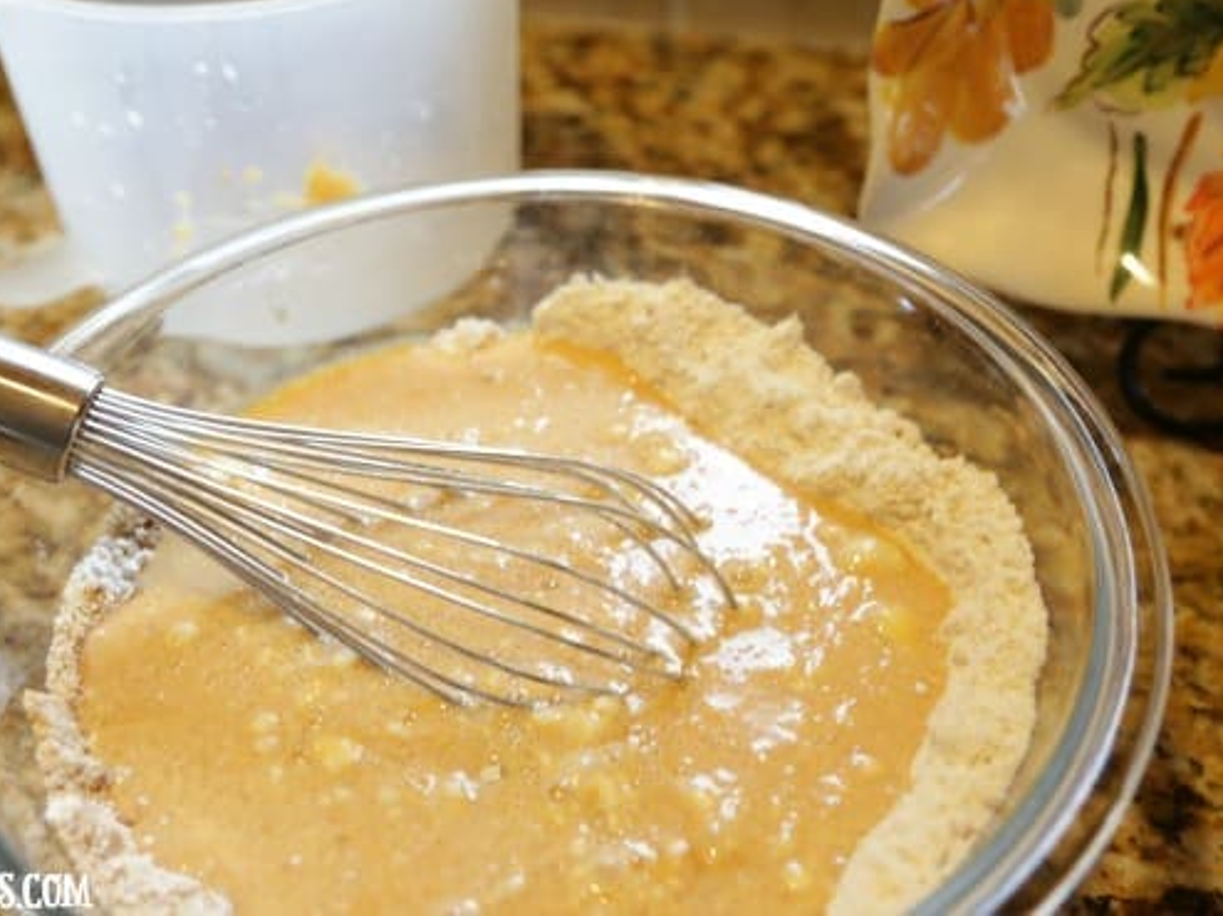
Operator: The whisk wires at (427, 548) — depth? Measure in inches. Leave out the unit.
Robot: 20.9
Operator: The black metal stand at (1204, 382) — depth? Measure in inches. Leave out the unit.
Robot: 23.1
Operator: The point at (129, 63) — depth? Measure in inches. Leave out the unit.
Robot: 22.2
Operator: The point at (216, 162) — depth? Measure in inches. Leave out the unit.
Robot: 23.0
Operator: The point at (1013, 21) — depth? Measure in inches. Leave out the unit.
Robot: 22.0
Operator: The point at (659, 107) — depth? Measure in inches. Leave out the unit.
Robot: 27.8
